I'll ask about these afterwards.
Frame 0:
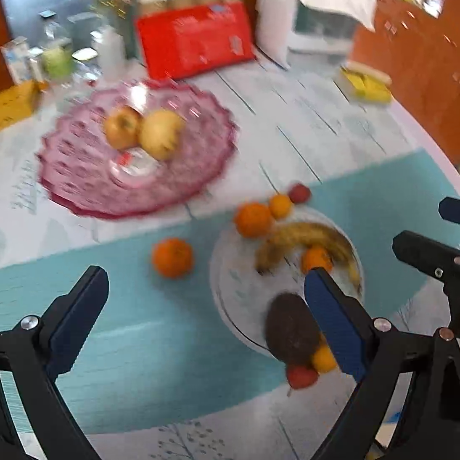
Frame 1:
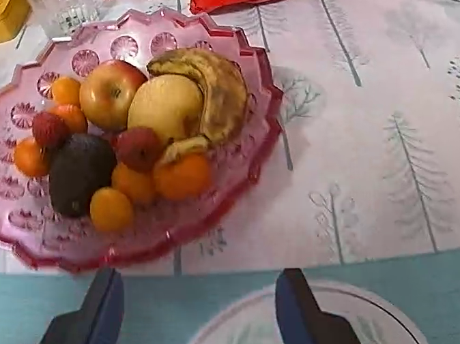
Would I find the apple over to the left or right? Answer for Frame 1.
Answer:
left
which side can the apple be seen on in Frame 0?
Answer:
left
